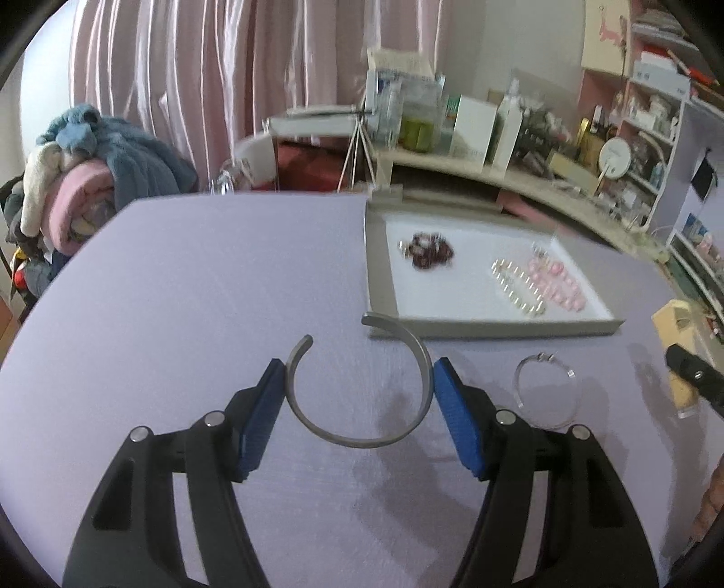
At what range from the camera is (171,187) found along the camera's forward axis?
30.94 inches

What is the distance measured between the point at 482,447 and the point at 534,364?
0.18 metres

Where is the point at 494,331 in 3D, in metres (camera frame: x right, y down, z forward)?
(0.109, 0.029, 0.207)

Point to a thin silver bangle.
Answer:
(543, 388)

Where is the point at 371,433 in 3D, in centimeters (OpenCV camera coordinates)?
(0.6, 8.6, 15.9)

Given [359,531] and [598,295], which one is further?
[598,295]

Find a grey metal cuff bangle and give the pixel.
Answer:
(362, 441)

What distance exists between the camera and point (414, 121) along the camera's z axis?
0.60 m

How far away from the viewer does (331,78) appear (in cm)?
71.9

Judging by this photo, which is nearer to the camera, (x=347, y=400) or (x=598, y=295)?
(x=347, y=400)

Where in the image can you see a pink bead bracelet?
(561,284)

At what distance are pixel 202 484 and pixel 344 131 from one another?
64.6cm

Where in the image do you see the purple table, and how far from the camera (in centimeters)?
(180, 294), 22.9 centimeters

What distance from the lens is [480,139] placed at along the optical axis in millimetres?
642

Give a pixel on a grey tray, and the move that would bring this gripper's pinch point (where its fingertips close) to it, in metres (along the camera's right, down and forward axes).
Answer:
(378, 271), offset (0.017, -0.058, 0.137)

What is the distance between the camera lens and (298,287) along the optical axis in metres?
0.25

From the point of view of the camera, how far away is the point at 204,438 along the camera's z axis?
0.06m

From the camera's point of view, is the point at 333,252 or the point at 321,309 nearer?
the point at 321,309

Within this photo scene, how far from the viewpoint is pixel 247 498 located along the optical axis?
0.391 feet

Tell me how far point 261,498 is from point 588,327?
31.4 centimetres

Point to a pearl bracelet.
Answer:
(520, 284)

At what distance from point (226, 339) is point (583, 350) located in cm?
33.4

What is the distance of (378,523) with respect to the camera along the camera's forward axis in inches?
4.60
